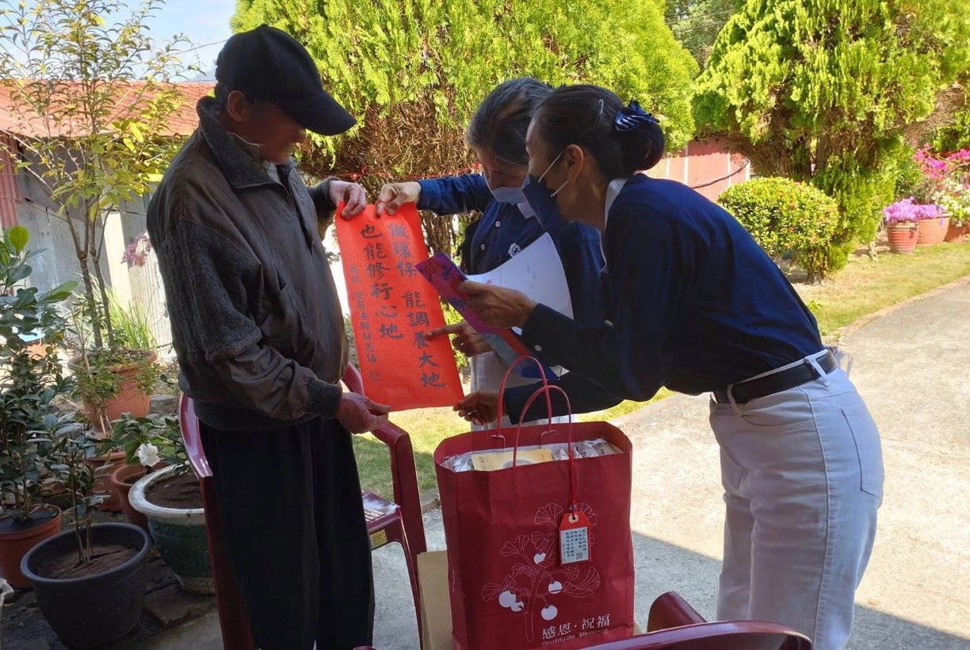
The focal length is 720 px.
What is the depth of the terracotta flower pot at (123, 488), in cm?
317.6
